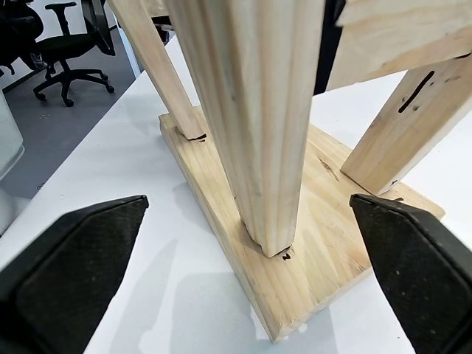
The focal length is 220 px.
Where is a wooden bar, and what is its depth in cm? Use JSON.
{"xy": [133, 16], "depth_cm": 15.4}
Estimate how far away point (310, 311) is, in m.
0.110
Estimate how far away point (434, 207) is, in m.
0.143
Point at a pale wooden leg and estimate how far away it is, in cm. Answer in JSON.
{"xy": [431, 97], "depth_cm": 10.9}
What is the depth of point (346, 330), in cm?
12.2
